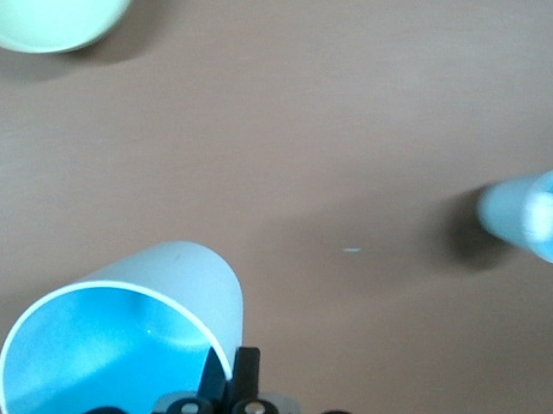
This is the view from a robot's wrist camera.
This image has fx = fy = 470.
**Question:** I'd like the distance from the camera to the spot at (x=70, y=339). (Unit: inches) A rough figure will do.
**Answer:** 7

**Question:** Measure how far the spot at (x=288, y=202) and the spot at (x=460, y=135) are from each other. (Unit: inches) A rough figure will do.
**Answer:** 7

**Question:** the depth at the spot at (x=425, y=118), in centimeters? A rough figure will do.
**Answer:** 42

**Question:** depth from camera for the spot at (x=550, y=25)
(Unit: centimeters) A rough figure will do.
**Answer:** 43

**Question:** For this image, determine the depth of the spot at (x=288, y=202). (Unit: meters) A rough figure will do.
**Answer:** 0.41

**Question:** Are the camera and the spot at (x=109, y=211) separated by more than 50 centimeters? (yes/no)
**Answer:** No

